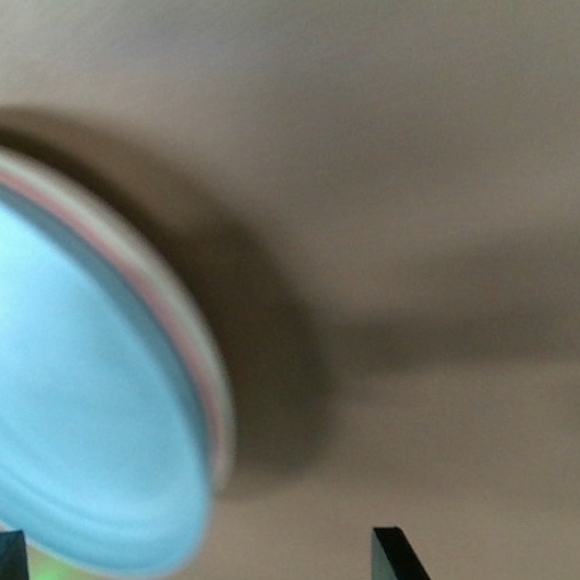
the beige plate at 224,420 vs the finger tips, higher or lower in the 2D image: higher
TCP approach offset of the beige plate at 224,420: 58mm
